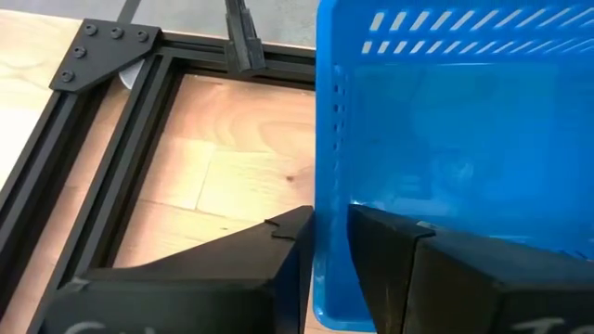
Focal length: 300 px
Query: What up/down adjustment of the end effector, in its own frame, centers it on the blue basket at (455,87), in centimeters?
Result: 4.1cm up.
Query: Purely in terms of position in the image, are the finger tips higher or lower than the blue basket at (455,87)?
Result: Lower.
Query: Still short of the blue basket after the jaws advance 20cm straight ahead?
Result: No.
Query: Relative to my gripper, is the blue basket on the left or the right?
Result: Right.
